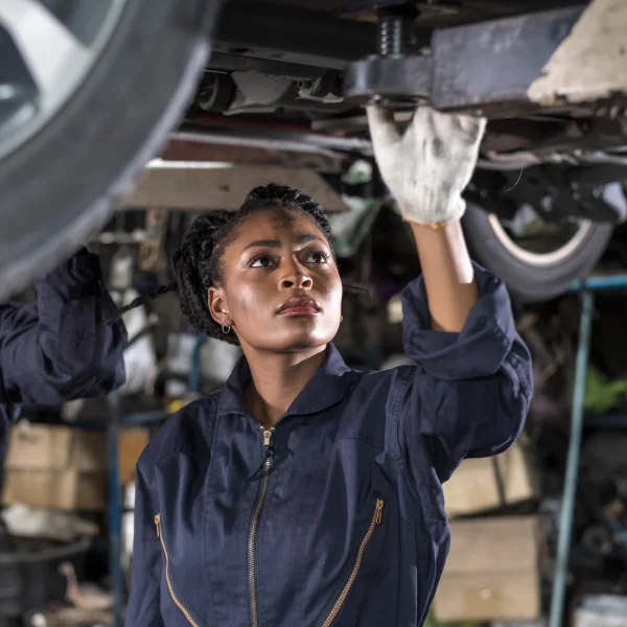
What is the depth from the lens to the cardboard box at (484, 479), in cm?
358.4
